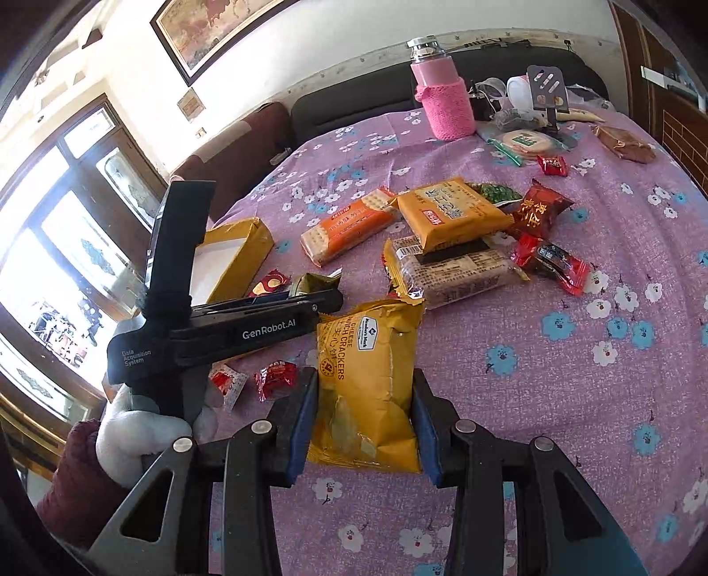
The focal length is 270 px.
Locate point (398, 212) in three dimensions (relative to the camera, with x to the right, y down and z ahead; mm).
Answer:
(39, -99, 279)

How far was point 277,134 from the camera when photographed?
152.1 centimetres

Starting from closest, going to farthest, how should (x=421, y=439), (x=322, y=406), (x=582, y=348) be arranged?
(x=421, y=439) < (x=322, y=406) < (x=582, y=348)

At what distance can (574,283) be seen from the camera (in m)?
0.156

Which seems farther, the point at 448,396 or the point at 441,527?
the point at 448,396

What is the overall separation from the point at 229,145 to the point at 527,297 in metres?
1.669

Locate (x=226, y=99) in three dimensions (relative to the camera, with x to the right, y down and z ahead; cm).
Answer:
(-112.3, -170.7, 157.8)

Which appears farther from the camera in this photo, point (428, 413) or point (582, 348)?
point (582, 348)

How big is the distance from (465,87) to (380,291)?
1.213 feet

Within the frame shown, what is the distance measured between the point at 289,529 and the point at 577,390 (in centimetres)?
20.9

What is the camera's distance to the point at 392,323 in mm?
104

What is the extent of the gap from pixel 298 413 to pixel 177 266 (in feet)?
0.332

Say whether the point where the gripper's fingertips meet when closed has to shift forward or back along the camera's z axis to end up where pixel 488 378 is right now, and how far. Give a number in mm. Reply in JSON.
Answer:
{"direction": "forward", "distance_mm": 27}

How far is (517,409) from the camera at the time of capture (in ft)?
0.445

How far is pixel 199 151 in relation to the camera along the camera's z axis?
112.7cm

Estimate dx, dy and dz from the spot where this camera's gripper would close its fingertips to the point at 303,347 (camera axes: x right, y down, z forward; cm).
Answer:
(-5.2, 0.0, 10.2)

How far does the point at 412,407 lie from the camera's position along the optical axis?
9.6 cm

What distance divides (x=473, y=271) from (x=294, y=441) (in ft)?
0.508

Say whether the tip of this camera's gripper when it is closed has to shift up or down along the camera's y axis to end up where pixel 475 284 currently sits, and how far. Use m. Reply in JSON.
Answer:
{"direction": "up", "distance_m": 0.050}

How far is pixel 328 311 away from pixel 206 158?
1.467m

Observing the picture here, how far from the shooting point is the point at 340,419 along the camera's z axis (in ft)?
0.326

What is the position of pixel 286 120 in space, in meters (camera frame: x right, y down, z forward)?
(-0.537, -1.321, 1.572)

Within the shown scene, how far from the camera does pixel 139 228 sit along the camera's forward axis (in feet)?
7.527

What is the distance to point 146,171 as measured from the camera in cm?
224.5

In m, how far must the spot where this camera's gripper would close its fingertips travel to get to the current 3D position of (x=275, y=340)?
0.054

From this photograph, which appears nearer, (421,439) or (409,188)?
(421,439)

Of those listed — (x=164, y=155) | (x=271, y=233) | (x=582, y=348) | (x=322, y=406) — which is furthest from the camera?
(x=164, y=155)
